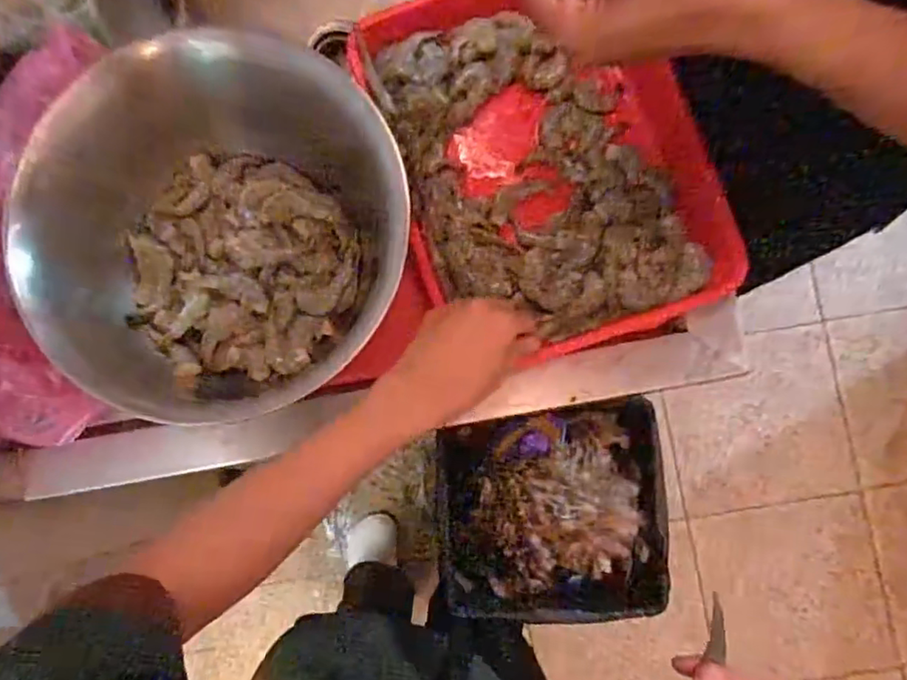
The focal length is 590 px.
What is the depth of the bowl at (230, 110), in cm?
52.7
